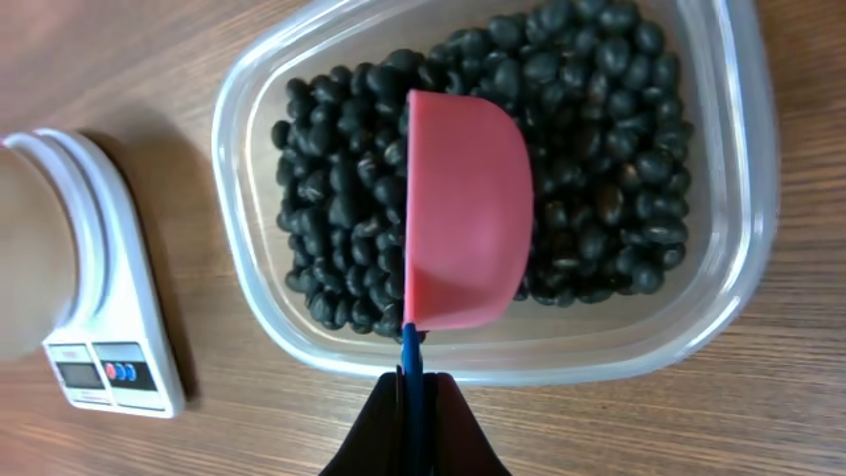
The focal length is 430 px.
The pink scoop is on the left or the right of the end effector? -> Right.
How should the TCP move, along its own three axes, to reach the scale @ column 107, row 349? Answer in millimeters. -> 232 millimetres left, then 136 millimetres down, then 179 millimetres forward.
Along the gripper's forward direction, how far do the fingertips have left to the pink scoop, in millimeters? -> 29 millimetres.
